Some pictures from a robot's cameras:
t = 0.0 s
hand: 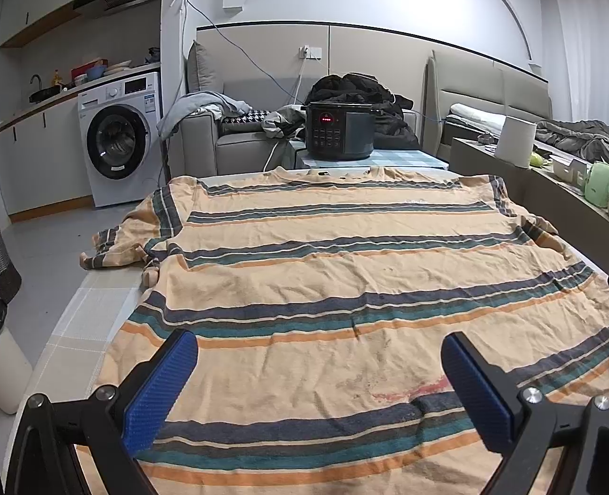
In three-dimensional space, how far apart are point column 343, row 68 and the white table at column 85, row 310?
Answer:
Around 2.610 m
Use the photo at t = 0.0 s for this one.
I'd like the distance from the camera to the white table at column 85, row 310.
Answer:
Around 0.254 m
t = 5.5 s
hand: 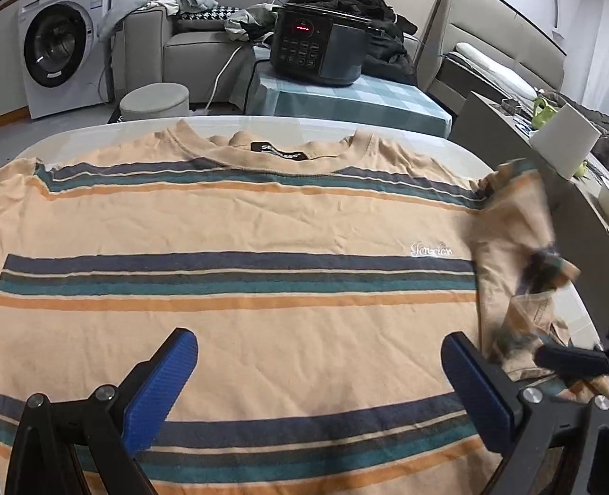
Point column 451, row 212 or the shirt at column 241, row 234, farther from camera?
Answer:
Point column 451, row 212
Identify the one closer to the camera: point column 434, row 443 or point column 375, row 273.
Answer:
Point column 434, row 443
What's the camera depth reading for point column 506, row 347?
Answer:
Around 0.176 m
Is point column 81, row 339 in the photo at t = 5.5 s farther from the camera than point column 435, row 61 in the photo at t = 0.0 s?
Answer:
Nope
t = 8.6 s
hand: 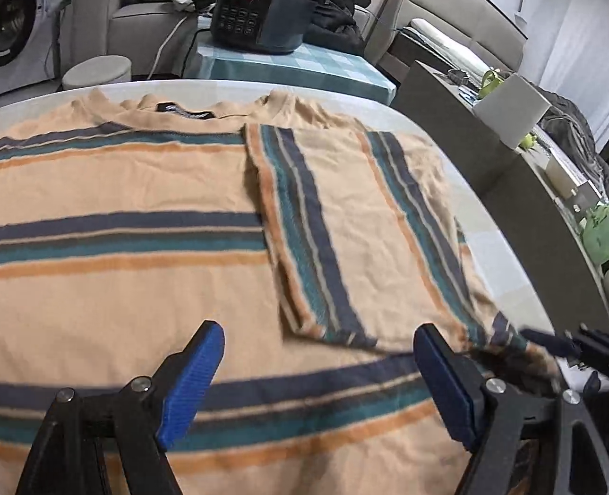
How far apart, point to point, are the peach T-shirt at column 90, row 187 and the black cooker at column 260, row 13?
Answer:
Around 0.705 m
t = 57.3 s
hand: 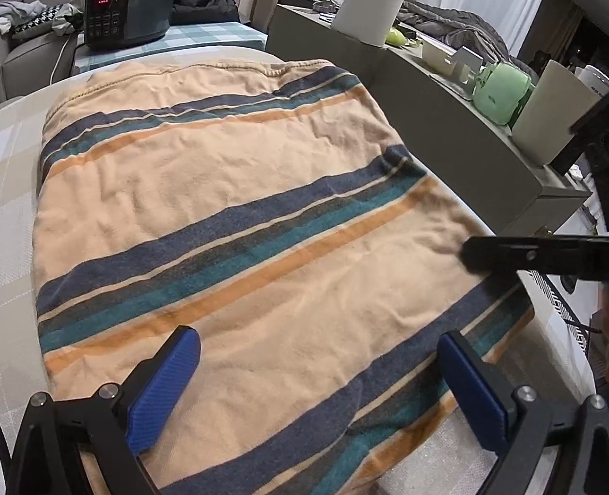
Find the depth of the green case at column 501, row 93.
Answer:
Around 0.326 m
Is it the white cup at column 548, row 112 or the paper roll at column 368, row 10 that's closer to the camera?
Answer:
The white cup
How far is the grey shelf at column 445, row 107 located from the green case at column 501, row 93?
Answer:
Around 0.105 m
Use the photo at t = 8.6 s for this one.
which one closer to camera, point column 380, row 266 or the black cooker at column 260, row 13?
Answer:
Point column 380, row 266
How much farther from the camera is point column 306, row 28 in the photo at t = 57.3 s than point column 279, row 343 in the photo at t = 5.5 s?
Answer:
0.395 m
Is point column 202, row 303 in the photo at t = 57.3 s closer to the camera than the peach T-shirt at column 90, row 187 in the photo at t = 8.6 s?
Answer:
Yep
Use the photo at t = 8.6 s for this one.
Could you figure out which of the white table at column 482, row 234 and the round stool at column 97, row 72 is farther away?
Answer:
The round stool
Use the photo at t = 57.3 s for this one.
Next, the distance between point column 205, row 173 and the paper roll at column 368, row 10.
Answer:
Around 0.507 m
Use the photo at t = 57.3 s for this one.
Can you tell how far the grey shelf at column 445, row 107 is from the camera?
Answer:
Around 0.402 m
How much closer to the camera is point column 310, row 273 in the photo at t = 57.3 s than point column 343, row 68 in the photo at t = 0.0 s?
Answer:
2.045 m
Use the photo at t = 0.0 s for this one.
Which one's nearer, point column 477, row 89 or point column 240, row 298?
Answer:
Point column 240, row 298
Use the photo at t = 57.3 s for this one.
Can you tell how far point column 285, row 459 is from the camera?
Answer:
Around 0.084 m
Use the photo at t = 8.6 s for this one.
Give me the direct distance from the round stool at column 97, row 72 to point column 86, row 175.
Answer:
Around 1.130 m
